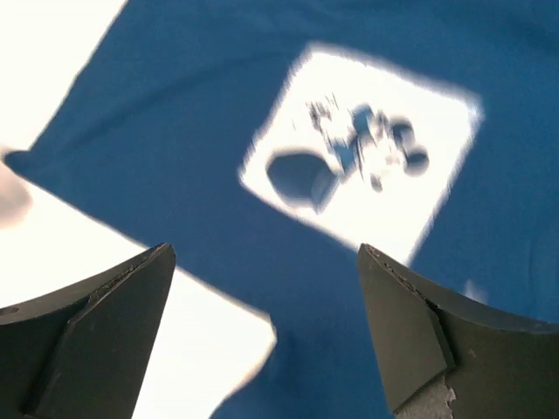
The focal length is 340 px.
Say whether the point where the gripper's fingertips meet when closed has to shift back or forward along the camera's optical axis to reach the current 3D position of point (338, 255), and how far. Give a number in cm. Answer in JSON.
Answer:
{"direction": "forward", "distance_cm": 17.6}

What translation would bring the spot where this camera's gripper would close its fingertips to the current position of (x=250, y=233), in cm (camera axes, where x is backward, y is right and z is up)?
(-19.7, -2.4, -0.2)

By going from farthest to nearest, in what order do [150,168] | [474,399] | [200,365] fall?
[150,168]
[200,365]
[474,399]

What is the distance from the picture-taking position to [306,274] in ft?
1.075

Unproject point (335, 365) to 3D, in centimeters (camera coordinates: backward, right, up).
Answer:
(-31.0, 5.1, -13.7)

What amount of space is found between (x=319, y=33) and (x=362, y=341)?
31.7 cm

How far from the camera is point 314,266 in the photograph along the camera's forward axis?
12.89 inches

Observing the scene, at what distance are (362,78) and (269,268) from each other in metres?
0.214

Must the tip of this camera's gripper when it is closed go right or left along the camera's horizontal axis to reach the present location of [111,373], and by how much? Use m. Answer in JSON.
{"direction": "left", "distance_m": 0.041}

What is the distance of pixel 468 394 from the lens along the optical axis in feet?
0.217

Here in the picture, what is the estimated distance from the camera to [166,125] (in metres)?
0.386

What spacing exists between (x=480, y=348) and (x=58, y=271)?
1.433 feet

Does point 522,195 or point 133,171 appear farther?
point 133,171

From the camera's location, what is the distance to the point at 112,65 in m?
0.415

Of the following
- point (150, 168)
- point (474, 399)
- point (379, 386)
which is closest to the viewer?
point (474, 399)

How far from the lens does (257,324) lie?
0.331 m

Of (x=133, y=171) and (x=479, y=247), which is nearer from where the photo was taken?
(x=479, y=247)

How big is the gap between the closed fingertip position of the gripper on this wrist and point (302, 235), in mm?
188

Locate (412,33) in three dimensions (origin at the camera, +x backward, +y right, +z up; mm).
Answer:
(-345, 135, 185)

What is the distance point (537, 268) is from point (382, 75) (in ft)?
0.749

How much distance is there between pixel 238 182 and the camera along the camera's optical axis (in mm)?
357

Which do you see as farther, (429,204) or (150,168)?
(150,168)

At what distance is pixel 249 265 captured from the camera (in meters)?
0.341

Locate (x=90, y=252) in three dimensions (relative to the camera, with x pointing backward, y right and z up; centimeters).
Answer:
(-38.1, -21.3, -4.3)

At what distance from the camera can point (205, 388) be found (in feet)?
1.088

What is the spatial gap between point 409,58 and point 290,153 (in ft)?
0.502

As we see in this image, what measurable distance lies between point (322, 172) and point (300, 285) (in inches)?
4.43
